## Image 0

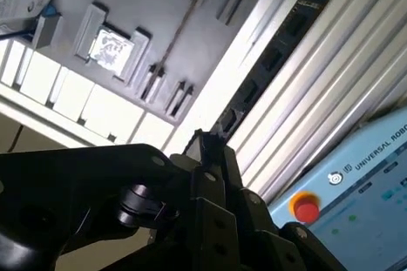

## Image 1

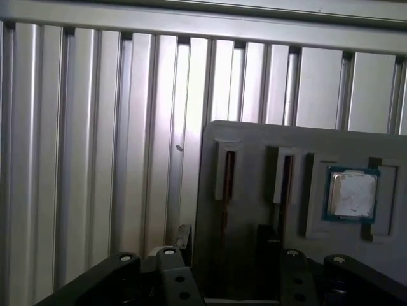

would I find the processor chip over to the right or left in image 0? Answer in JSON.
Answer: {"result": "left"}
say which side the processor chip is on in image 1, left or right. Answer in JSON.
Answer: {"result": "right"}
